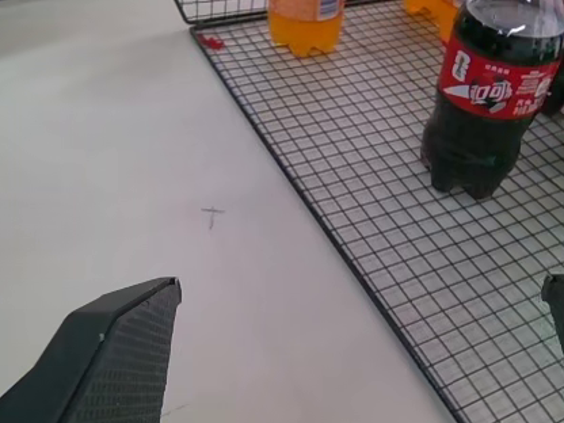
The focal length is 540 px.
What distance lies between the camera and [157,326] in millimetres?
91

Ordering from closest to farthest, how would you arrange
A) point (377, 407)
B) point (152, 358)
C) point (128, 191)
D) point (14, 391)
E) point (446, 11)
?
point (14, 391)
point (152, 358)
point (377, 407)
point (128, 191)
point (446, 11)

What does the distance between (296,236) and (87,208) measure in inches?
4.90

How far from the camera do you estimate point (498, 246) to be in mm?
312

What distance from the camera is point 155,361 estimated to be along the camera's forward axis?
8.8 centimetres

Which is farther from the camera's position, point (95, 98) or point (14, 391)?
point (95, 98)

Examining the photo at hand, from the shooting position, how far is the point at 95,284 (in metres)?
0.284

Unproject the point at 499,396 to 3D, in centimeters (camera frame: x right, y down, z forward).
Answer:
(10.4, 8.8, 24.2)

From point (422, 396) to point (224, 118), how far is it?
23.9 centimetres

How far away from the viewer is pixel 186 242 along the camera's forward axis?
0.306 m

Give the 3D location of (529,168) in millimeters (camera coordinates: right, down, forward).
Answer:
(174, -30, 366)

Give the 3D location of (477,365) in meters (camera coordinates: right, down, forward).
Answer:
(0.097, 0.076, 0.253)

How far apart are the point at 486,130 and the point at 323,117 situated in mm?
133

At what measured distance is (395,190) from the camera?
34.5 centimetres

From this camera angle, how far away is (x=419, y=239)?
1.029 feet

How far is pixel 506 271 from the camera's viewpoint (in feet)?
0.974

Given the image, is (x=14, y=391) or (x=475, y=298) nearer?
(x=14, y=391)

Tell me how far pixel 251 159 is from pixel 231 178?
0.023 m

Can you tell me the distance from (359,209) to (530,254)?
0.106 metres

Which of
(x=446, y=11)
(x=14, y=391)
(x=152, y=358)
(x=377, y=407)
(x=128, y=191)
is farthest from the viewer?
(x=446, y=11)

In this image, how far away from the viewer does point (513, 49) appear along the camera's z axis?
0.879ft

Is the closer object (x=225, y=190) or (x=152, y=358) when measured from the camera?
(x=152, y=358)

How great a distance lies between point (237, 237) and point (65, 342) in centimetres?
23.9
